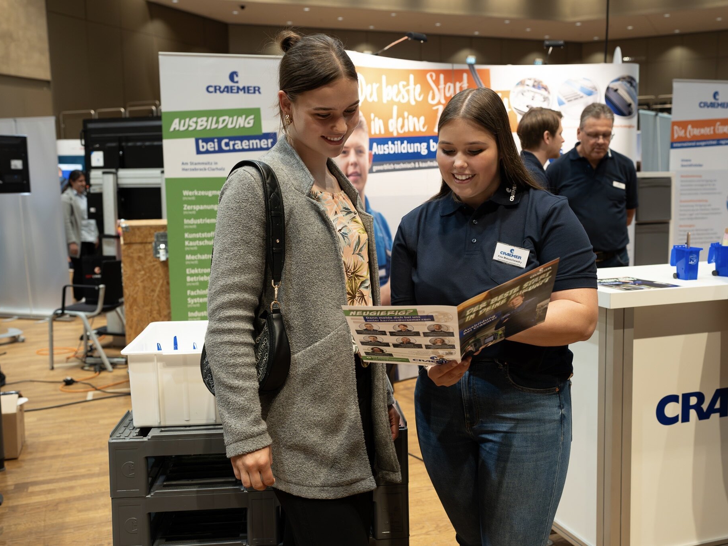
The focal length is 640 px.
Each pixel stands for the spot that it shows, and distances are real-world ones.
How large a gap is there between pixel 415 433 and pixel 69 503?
76.6 inches

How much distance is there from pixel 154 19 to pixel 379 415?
1316cm

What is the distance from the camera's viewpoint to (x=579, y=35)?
15087mm

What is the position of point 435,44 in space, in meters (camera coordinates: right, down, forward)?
(1.69, -5.41, 15.09)

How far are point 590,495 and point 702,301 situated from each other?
2.64 ft

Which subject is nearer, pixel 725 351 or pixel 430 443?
pixel 430 443

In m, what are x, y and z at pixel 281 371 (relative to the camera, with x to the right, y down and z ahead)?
(-0.16, 0.19, 1.25)

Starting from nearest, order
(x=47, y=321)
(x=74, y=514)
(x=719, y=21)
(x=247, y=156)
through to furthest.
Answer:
(x=74, y=514) → (x=247, y=156) → (x=47, y=321) → (x=719, y=21)

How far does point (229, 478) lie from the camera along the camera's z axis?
1789mm

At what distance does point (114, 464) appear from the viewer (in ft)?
5.59

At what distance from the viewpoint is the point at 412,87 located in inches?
188

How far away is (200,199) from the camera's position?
4.01 meters

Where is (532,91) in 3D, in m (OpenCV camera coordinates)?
(1.42, -1.54, 5.36)

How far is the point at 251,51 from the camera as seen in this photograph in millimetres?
13879

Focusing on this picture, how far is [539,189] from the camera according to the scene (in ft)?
4.55

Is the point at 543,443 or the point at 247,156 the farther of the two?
the point at 247,156

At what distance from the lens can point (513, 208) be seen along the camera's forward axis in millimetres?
1365

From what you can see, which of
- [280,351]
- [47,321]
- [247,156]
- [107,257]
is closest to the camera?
[280,351]

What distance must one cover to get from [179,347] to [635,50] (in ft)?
53.2

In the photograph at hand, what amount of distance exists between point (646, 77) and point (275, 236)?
16.4 metres

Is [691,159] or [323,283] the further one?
[691,159]

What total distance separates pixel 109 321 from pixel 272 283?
5.54 m

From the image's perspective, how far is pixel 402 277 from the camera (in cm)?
150
